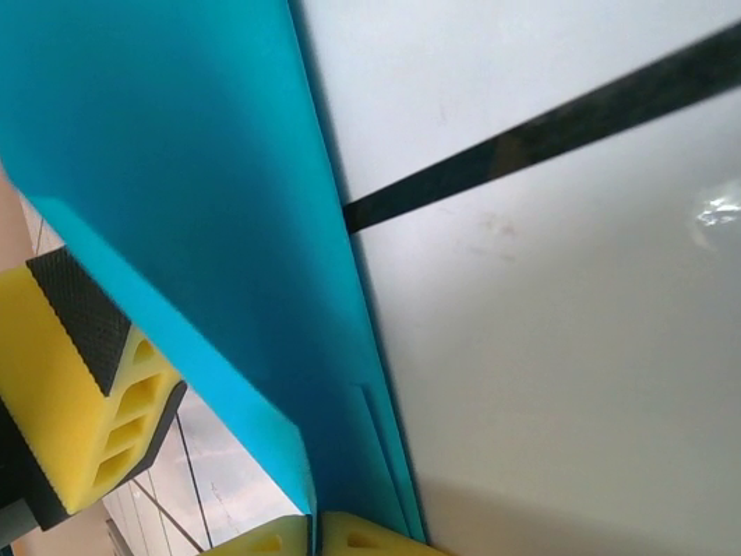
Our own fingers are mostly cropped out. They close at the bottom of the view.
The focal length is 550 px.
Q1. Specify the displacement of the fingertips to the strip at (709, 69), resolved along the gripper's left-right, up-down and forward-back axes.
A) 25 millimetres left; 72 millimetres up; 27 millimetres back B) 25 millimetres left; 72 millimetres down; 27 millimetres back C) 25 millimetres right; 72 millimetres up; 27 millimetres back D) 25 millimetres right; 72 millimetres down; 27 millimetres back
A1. C

